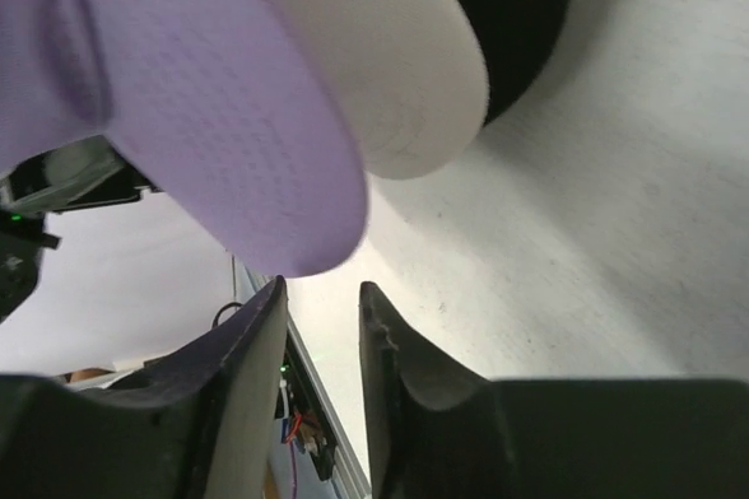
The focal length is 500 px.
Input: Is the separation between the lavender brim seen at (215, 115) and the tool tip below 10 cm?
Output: yes
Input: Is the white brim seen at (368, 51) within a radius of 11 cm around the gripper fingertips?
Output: yes
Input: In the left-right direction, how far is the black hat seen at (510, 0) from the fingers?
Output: right: 4.5 cm
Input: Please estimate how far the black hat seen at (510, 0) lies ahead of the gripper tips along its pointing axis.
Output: 3.5 cm
